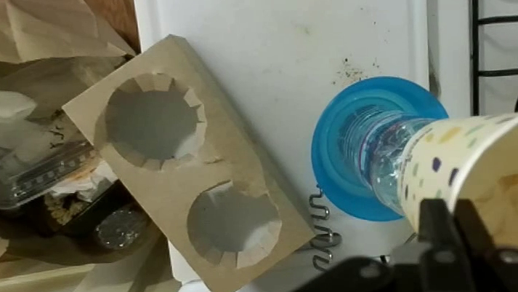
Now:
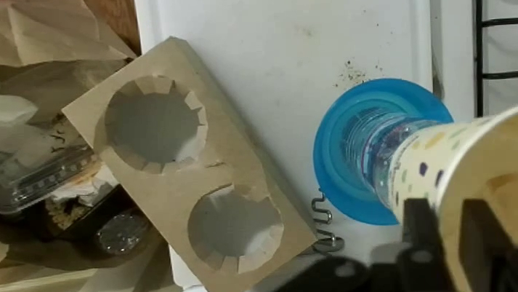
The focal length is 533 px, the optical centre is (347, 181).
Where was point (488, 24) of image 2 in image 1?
[484, 22]
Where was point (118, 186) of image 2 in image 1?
[117, 182]
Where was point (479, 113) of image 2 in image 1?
[475, 111]
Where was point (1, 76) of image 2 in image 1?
[0, 73]
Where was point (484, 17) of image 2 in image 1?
[481, 15]
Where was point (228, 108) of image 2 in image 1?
[227, 105]
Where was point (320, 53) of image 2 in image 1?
[318, 51]
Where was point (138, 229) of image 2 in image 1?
[137, 224]
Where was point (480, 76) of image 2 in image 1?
[476, 73]
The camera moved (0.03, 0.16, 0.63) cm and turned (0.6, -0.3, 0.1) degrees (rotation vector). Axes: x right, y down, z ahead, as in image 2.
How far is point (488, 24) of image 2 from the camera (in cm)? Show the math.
Match in image 1: (484, 22)
Lens distortion: small
Without the rotation = (484, 22) rotated by (-0.6, 0.3, -0.1) degrees = (486, 28)
Parallax in y = 28 - 24 = 4 px, too small to triangulate
Depth ~ 59.9 cm
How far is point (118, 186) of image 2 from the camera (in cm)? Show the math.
Match in image 1: (117, 182)
Lens distortion: small
Without the rotation = (117, 182) rotated by (-0.6, 0.3, -0.1) degrees = (120, 188)
Parallax in x = 120 - 118 = 2 px, too small to triangulate
Depth ~ 67.9 cm
